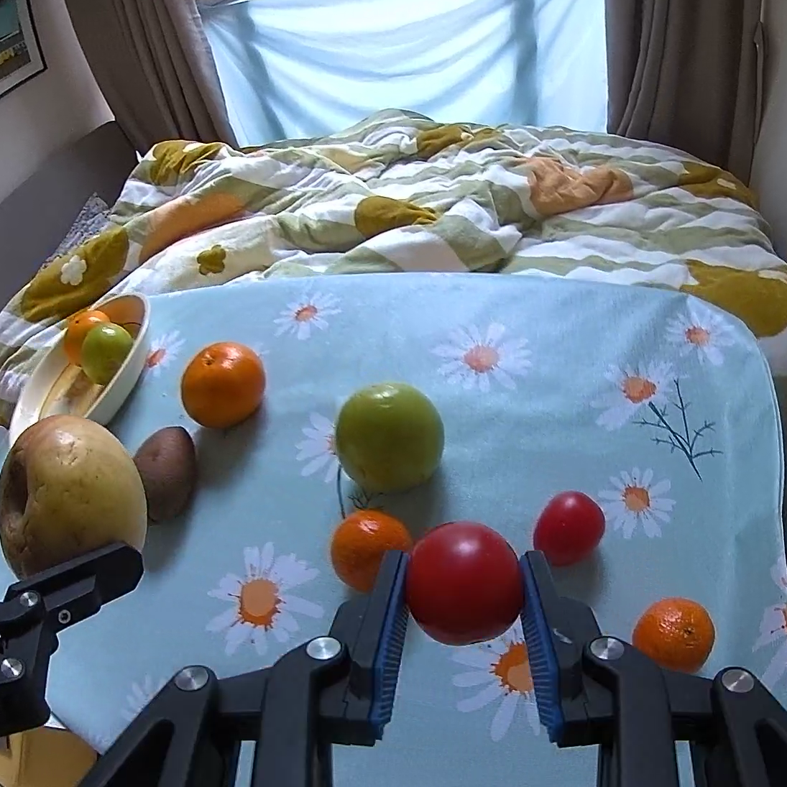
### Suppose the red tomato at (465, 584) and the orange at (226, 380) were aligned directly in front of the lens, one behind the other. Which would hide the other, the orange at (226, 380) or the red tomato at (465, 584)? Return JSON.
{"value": "the red tomato"}

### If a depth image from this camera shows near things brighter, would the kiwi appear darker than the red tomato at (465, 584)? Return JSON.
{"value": "yes"}

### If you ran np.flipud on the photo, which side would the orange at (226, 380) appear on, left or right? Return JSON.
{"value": "left"}

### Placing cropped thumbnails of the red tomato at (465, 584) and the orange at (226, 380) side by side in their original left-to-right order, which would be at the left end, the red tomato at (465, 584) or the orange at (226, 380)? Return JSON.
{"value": "the orange"}

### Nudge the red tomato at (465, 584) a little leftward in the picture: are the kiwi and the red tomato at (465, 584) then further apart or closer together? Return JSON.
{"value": "closer together"}

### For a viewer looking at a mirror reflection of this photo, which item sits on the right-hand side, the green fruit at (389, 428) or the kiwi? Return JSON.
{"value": "the kiwi"}

